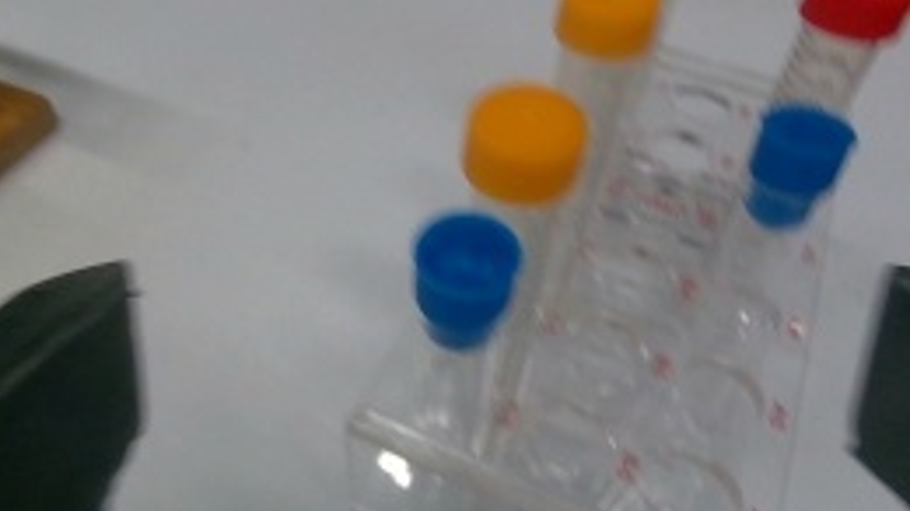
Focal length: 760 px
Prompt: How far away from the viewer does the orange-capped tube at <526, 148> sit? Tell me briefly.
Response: Somewhere near 12.3 centimeters.

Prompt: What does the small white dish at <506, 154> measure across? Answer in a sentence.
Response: I'd need a view that shows the small white dish, and this one doesn't.

